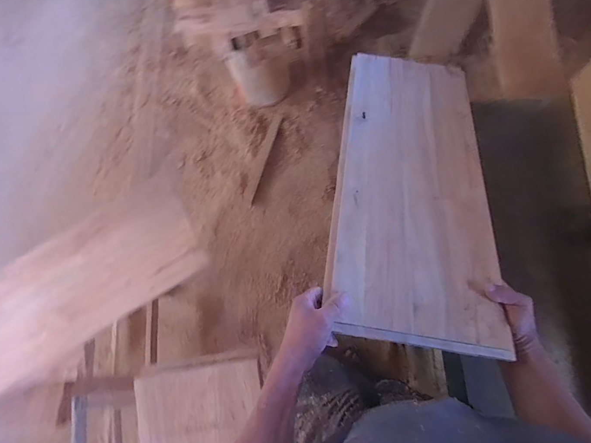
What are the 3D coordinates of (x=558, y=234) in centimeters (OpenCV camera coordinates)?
(54.9, 2.8, 66.8)

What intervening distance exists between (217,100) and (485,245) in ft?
5.227

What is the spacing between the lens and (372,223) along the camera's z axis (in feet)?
1.910

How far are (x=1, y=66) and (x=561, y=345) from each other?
285.8 centimetres

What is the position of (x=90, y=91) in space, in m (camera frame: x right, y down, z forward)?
(-1.164, -0.738, 1.920)

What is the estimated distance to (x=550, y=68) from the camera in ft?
2.413

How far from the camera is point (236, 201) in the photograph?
62.00 inches

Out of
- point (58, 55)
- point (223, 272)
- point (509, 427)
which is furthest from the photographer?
point (58, 55)

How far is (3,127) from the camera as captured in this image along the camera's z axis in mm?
1864

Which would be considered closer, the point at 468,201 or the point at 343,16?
the point at 468,201

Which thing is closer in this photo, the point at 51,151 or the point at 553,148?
the point at 553,148

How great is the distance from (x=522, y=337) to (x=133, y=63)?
221.2cm

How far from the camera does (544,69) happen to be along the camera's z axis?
755mm

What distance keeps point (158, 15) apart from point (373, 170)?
192.6 cm

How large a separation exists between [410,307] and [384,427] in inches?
8.71

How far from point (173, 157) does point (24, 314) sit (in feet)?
3.214

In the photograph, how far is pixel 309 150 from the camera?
1.677 m

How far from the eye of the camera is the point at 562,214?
67.5 centimetres

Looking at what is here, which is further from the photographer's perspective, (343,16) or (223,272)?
(343,16)

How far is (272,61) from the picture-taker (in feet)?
5.327

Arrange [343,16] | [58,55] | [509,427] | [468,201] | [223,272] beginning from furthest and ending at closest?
[58,55]
[343,16]
[223,272]
[468,201]
[509,427]

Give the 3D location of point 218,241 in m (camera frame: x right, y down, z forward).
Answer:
(-0.357, 0.094, 1.532)

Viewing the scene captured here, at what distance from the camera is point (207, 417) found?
2.452ft
